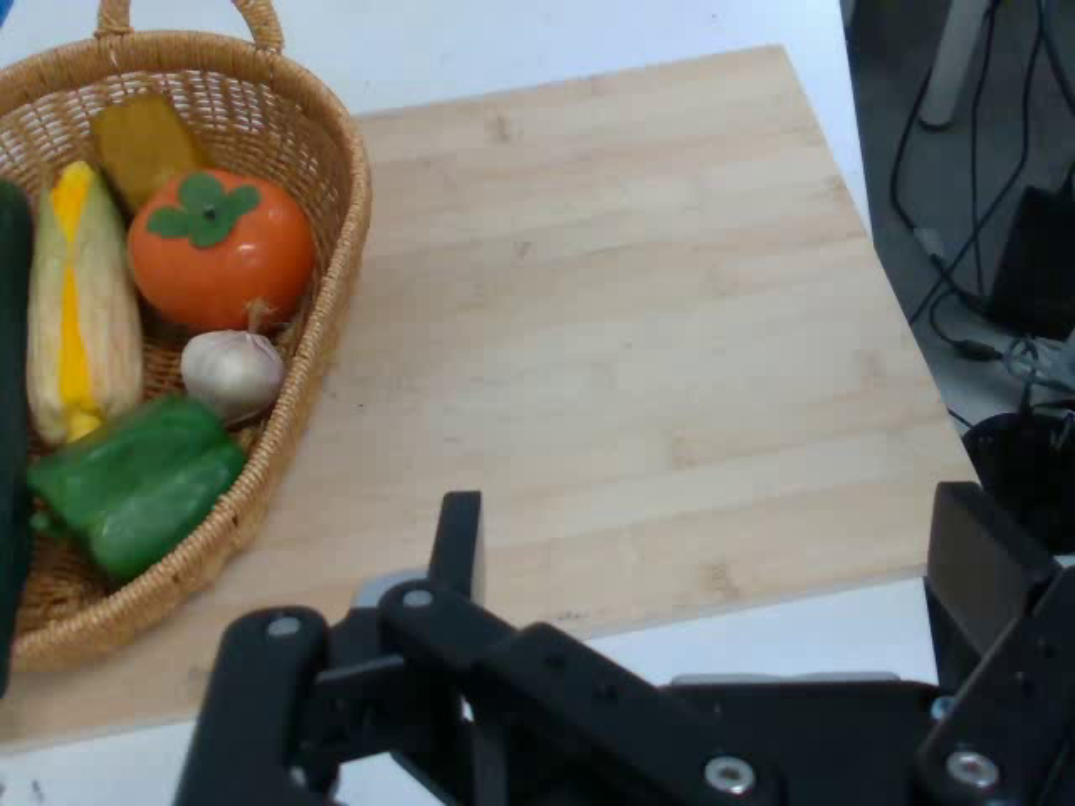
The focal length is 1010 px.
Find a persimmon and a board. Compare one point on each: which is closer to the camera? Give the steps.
Persimmon: pixel (219, 252), depth ≈ 49.7 cm
Board: pixel (622, 334), depth ≈ 54.7 cm
Depths: 49.7 < 54.7
Closer to the camera: persimmon
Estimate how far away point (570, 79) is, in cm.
66.7
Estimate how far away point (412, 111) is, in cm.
65.0
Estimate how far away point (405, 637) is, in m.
0.13
